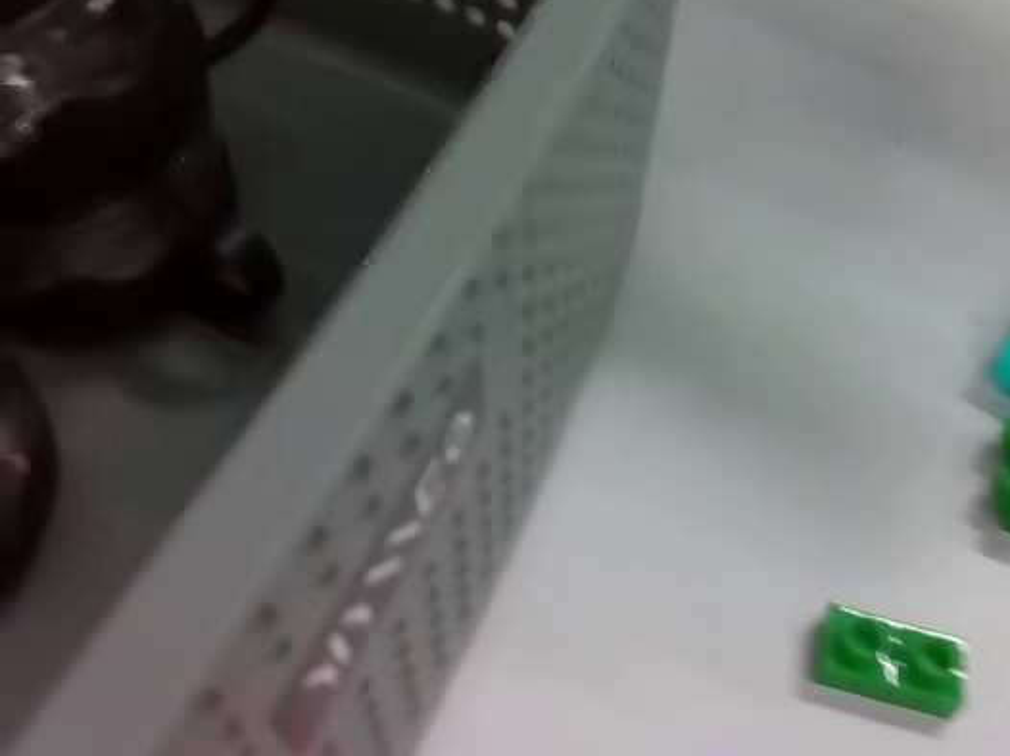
For my lab report, what is the width of the green block at pixel column 903, row 664, in mm?
17 millimeters.
What's the biggest dimension of the green block at pixel column 903, row 664?
[1] 32 millimeters
[2] 20 millimeters
1
How far away from the viewer does the green block at pixel column 903, row 664 sit?
[1] 258 millimeters
[2] 552 millimeters
1
